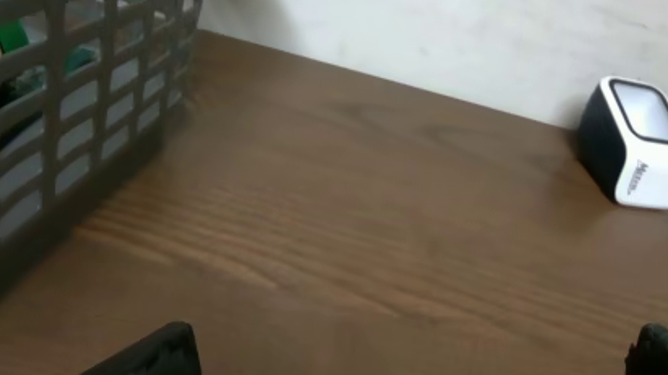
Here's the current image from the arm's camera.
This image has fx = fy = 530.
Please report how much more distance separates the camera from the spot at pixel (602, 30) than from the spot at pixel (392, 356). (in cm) 23.8 centimeters
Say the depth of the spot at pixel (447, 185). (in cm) 45.1 centimeters
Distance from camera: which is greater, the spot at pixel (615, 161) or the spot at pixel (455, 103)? The spot at pixel (455, 103)
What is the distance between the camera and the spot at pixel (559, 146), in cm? 56.0 centimeters
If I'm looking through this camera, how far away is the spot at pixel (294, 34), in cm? 61.2 centimeters
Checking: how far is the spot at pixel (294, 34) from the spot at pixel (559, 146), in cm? 32.7 centimeters
